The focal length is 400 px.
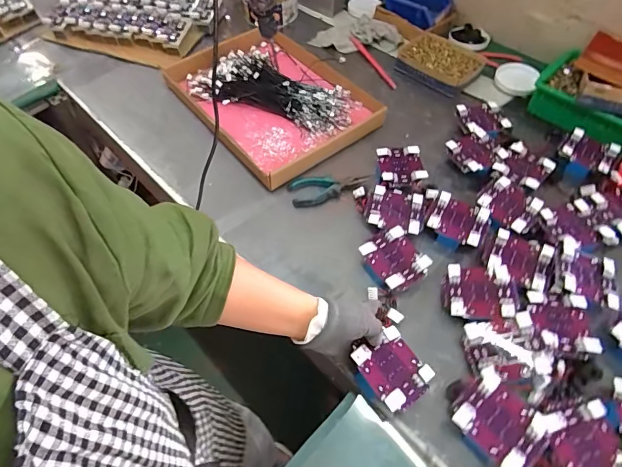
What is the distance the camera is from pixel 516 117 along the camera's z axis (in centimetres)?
87.3

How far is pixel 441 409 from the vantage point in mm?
543

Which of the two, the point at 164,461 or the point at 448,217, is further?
the point at 448,217

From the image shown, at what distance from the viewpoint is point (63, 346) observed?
0.19 metres

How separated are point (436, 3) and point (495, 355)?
36.29 inches

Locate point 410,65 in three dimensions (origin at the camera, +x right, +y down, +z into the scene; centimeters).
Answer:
(23.9, -40.4, 94.6)

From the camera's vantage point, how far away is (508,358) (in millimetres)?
547

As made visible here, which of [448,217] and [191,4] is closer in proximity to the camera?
[448,217]

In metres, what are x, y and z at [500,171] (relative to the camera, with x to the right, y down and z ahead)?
(0.352, -0.115, 0.742)

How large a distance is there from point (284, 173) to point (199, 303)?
1.254ft

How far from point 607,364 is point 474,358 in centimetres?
18.8

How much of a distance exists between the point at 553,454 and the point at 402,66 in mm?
820

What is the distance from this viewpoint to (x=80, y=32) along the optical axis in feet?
3.24

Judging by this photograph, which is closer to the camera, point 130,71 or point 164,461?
point 164,461

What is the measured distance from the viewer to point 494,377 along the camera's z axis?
1.762 ft

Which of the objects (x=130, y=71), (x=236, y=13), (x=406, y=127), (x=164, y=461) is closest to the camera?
(x=164, y=461)

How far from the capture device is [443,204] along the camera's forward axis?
27.55 inches

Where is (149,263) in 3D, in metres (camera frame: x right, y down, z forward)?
(-0.118, 0.022, 0.289)

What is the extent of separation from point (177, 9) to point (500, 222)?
0.97 metres

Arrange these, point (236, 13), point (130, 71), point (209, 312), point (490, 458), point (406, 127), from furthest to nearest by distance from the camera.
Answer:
point (236, 13) → point (130, 71) → point (406, 127) → point (490, 458) → point (209, 312)

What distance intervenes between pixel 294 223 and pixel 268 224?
48 mm

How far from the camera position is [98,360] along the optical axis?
0.708 feet

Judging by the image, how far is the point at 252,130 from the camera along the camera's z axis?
0.85 metres
